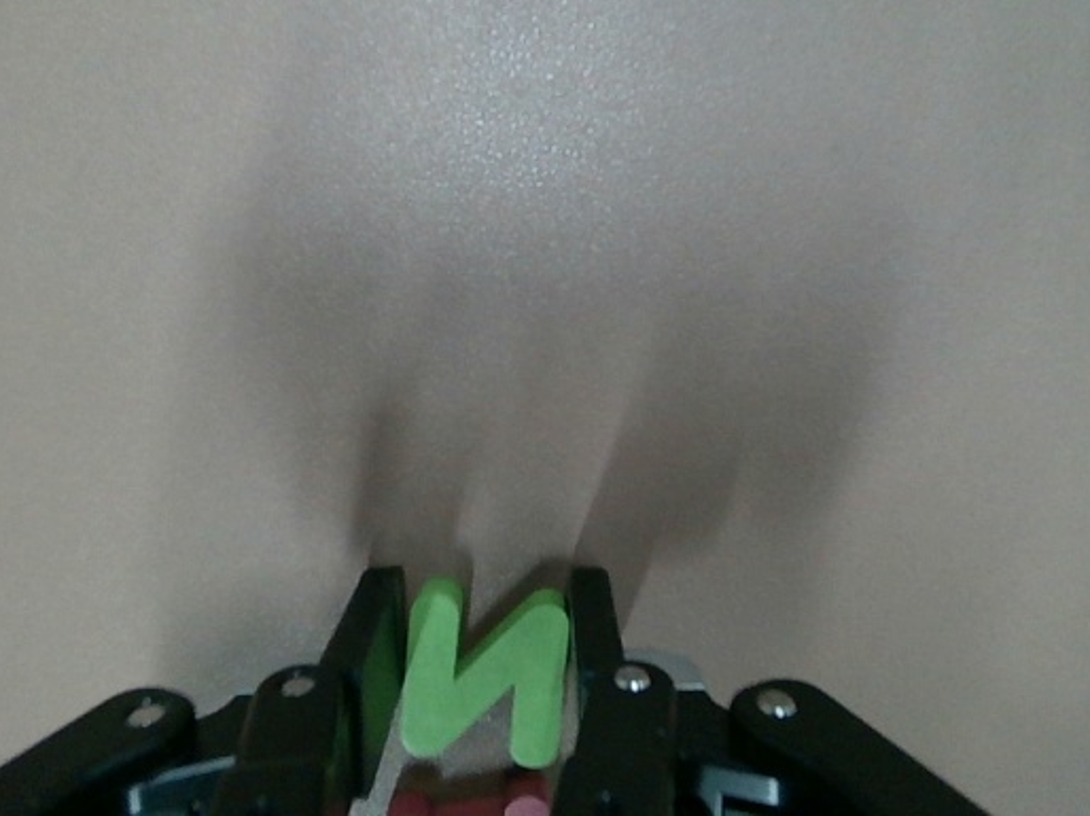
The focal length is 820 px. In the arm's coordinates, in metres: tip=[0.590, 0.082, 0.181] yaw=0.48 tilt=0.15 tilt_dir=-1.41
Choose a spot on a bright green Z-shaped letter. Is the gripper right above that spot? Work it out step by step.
Bright green Z-shaped letter: at (488, 670)
Spot straight below the gripper: (483, 609)
Gap right in the image ≈ 0.002 m
Gap up in the image ≈ -0.002 m
Image right, in the arm's axes = (cos(yaw), sin(yaw)) = (cos(0.48), sin(0.48)) = (0.887, 0.462)
Image up, in the arm's axes = (-sin(yaw), cos(yaw)) = (-0.462, 0.887)
Move = gap right · image right + gap up · image up = 0.002 · (0.887, 0.462) + (-0.002) · (-0.462, 0.887) = (0.003, -0.001) m
Target = tip + move = (0.590, 0.082) + (0.003, -0.001) = (0.593, 0.081) m
Distance to move = √(0.003² + (-0.001)²) = 0.003 m
Lined up (within 0.02 m)? 0.003 < 0.02, so yes
